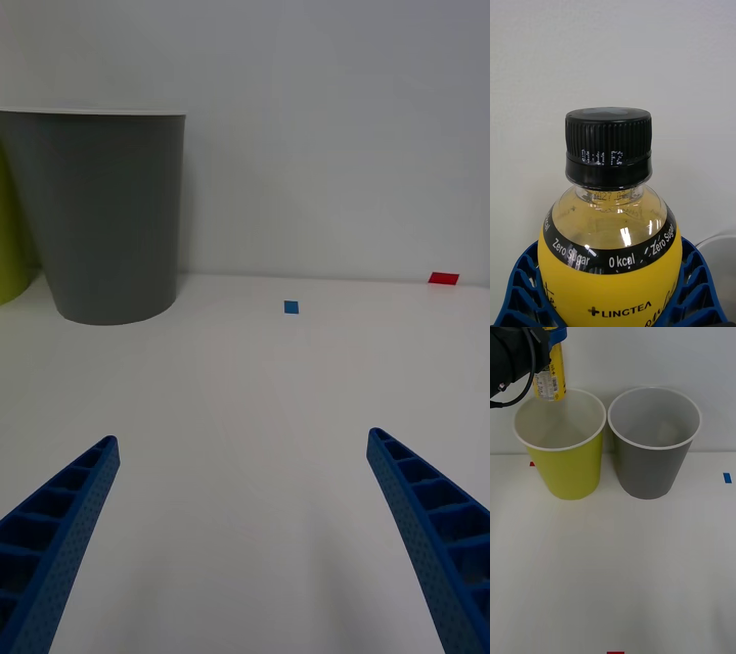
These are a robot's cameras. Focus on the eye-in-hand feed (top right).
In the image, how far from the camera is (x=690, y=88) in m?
0.22

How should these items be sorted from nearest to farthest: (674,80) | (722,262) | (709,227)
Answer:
(674,80) → (709,227) → (722,262)

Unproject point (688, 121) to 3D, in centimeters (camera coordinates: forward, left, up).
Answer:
(22.8, -8.7, 5.0)

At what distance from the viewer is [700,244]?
1.078 ft

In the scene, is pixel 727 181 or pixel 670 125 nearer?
pixel 670 125

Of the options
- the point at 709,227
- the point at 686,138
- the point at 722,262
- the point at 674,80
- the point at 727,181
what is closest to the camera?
the point at 674,80

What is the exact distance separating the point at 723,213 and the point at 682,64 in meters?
0.25

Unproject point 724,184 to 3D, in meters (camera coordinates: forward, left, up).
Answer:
(0.299, -0.168, -0.030)

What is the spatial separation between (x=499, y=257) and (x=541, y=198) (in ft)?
0.22

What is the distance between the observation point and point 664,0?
0.622ft

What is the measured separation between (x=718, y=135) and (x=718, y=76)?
7.1 cm

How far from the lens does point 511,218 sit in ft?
0.61

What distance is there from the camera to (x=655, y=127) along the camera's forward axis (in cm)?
21.6

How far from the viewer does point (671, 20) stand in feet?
0.64

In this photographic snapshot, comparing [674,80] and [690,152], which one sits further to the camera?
[690,152]

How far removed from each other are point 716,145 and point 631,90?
0.468ft

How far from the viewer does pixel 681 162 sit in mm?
245

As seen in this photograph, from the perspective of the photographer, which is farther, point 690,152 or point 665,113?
point 690,152

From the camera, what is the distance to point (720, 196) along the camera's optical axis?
0.31 metres

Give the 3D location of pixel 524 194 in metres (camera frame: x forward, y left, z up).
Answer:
(0.185, 0.081, -0.027)

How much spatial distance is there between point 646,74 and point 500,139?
14.7cm

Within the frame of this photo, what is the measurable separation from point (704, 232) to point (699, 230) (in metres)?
0.01

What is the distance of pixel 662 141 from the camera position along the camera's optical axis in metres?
0.22
